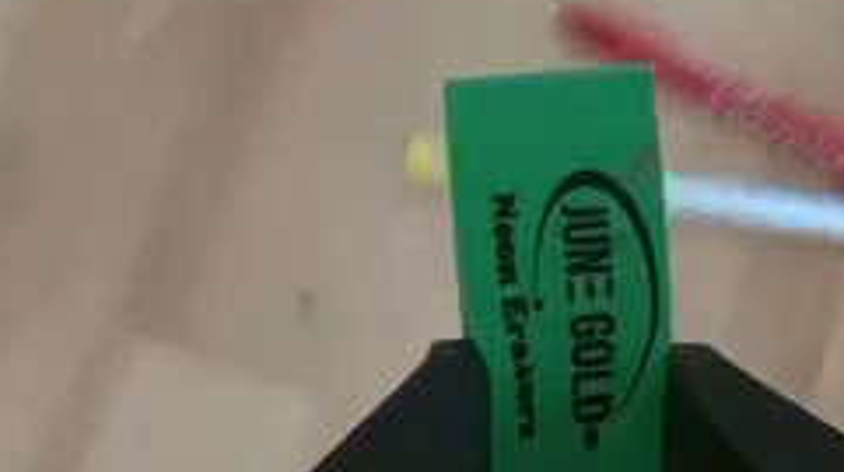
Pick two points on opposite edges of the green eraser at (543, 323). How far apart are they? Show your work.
Real size ≈ 1.9 cm
Edges: (468, 330), (670, 313)
Apparent size = √((670 - 468)² + (330 - 313)²) = 203 px
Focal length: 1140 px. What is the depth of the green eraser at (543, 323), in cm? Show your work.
Distance from the camera = focal length · real size / apparent size = 1140 · 1.9 / 203 = 10.7 cm
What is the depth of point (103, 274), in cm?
24.1
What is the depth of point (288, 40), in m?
0.250
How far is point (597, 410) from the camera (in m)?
0.105
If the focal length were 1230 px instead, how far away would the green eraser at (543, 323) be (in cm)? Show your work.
Distance from the camera = focal length · real size / apparent size = 1230 · 1.9 / 203 = 11.5 cm
